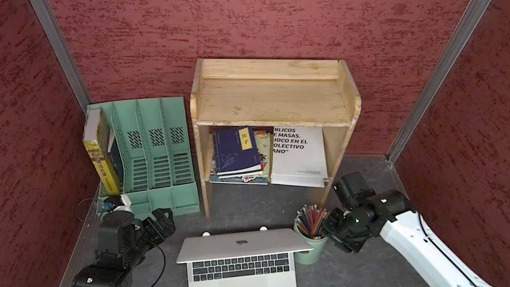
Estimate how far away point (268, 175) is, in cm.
86.1
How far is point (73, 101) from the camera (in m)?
1.005
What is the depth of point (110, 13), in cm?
84.3
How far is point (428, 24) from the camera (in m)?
0.865
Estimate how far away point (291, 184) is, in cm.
87.2
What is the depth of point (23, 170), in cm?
77.2
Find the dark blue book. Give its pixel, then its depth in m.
(236, 150), 0.905 m
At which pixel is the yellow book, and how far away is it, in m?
(95, 137), 0.909 m
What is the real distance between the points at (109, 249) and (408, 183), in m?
1.100
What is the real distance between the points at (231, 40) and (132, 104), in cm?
40.9
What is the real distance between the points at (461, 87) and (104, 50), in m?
1.105
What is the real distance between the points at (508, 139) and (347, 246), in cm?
49.2
